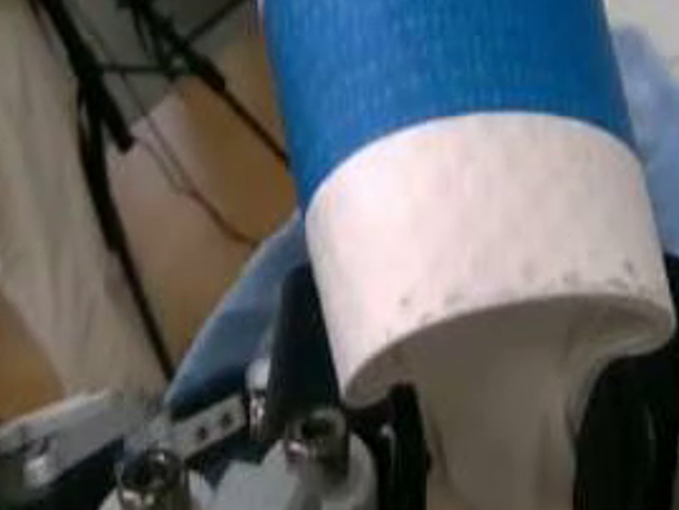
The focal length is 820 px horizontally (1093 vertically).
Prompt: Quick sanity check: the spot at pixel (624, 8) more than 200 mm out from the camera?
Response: Yes

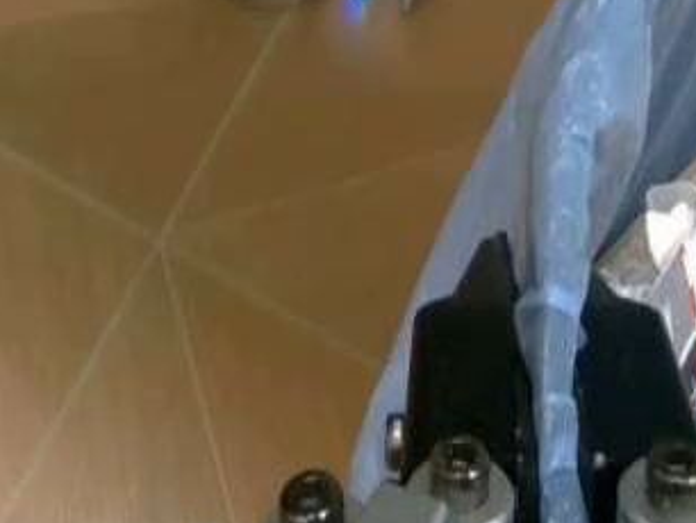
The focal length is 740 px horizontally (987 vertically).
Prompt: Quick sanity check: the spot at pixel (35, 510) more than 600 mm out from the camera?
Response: No

